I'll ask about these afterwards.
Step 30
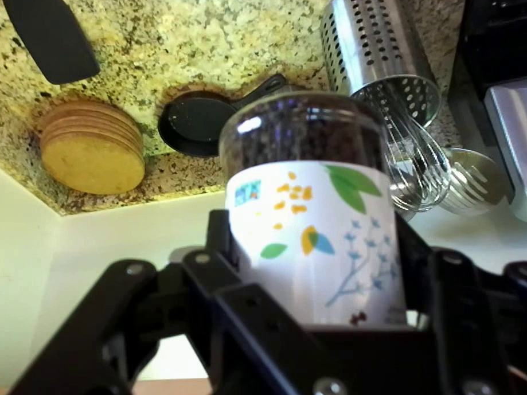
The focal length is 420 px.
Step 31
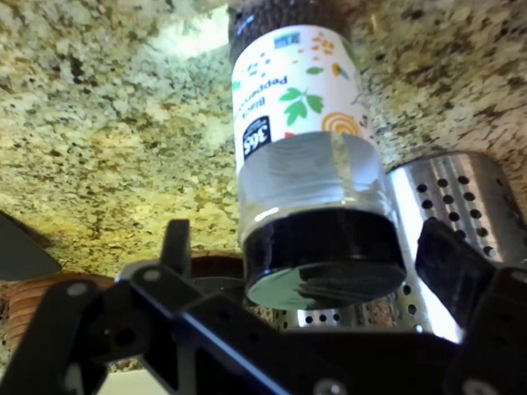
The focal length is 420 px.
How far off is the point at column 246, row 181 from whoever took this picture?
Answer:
I'd estimate 19.5 cm.
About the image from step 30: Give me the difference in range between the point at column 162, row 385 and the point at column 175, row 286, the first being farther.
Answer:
About 20.5 cm further away.
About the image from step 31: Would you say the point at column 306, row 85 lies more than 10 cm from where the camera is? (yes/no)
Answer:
Yes.
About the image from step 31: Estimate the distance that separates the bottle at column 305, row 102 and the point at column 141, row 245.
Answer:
Roughly 36.8 cm.
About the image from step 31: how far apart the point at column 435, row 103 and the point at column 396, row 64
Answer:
About 5.7 cm apart.
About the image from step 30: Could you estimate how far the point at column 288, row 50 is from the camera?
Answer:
66.2 cm or so.
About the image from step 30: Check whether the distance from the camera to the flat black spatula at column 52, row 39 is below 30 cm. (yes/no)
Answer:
No.
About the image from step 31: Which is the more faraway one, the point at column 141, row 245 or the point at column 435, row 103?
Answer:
My answer is the point at column 141, row 245.
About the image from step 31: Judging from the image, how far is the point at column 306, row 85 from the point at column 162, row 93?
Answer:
Approximately 12.6 cm.
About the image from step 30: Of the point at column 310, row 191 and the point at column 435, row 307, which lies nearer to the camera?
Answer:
Pretty sure it's the point at column 435, row 307.
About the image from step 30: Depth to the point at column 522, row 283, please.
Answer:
About 12.0 cm from the camera.
